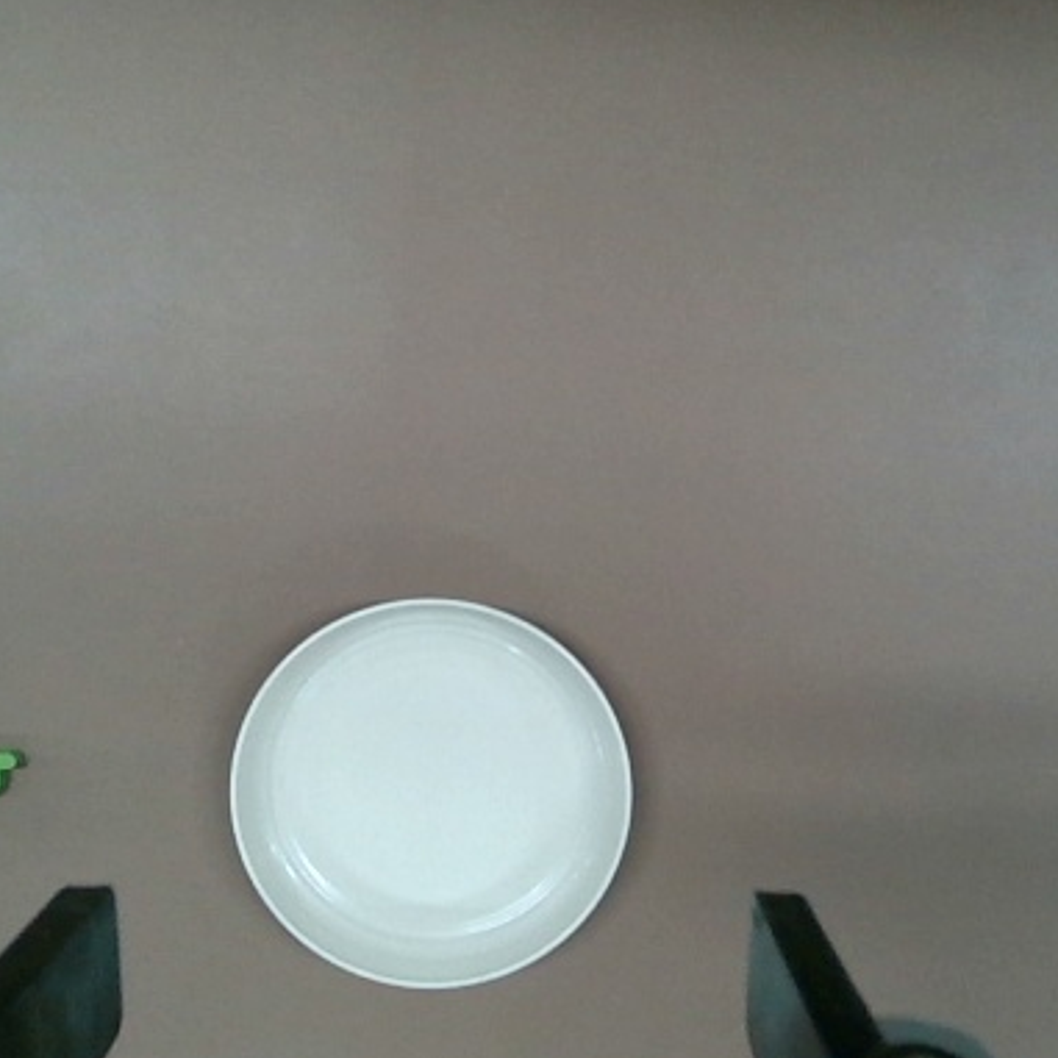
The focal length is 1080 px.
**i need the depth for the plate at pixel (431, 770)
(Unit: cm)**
Approx. 55 cm.

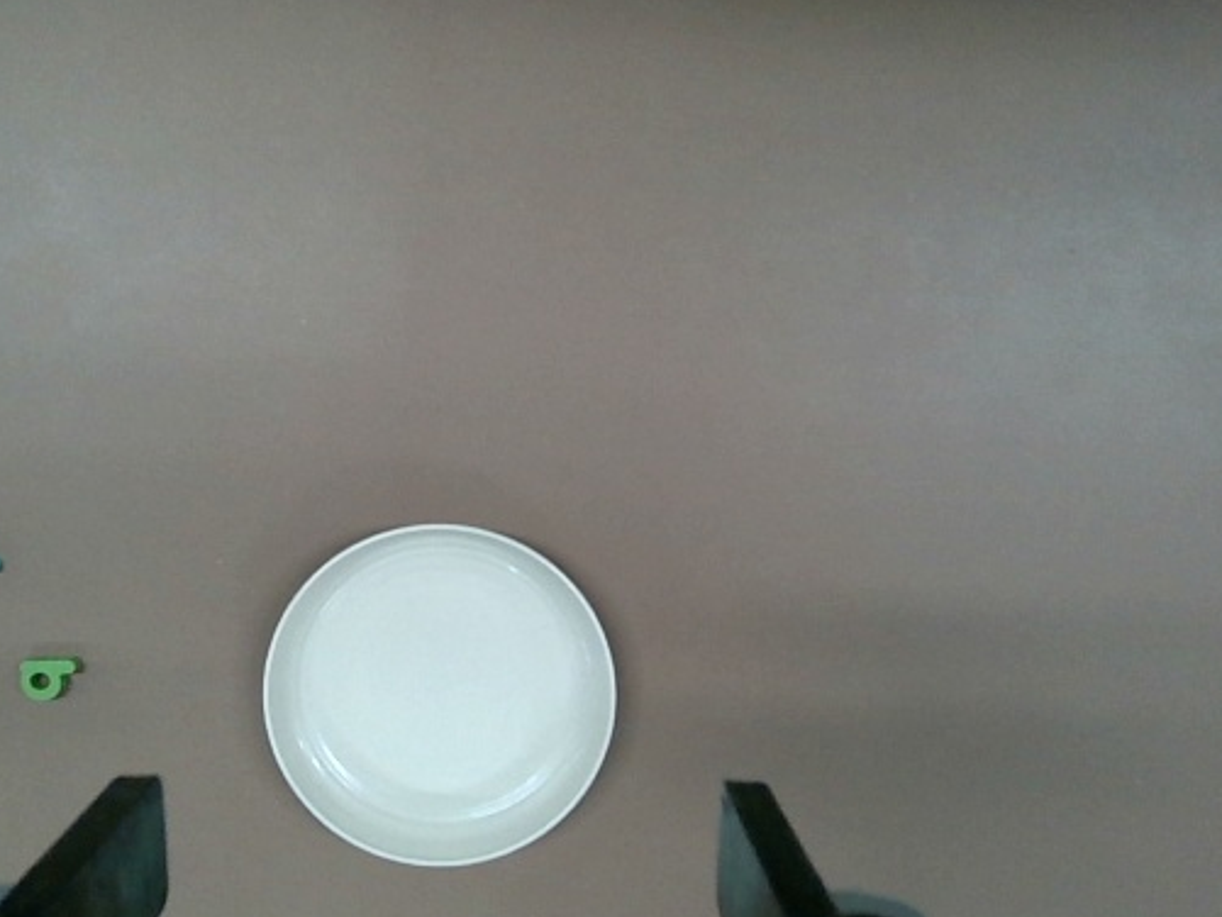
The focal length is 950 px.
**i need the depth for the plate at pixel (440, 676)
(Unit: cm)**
Approx. 55 cm.

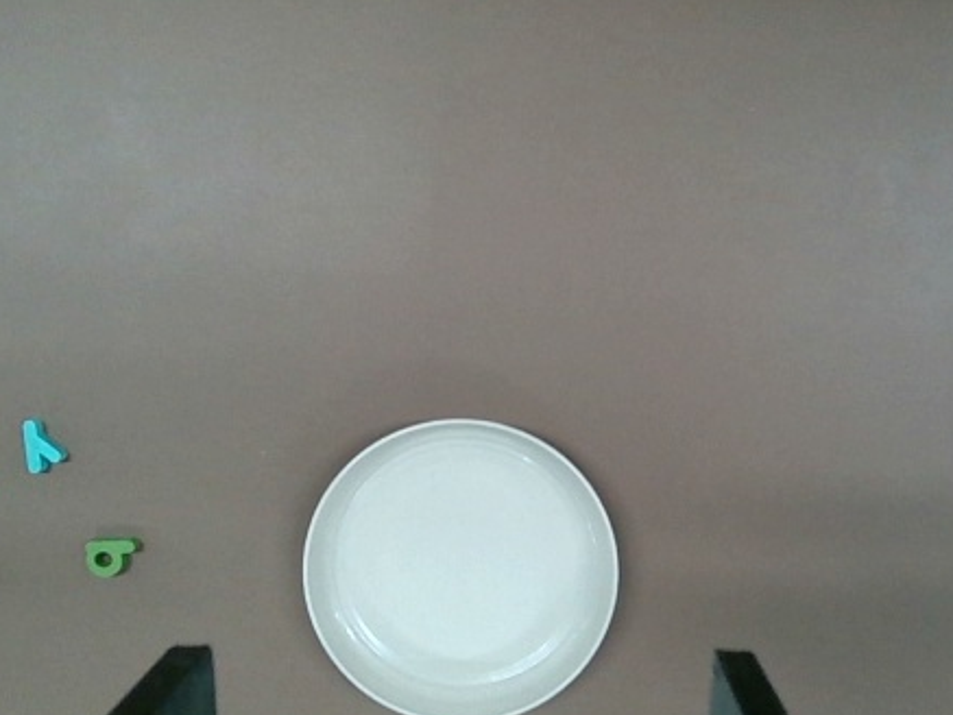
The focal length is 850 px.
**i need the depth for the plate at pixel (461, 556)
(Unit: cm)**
Approx. 55 cm.

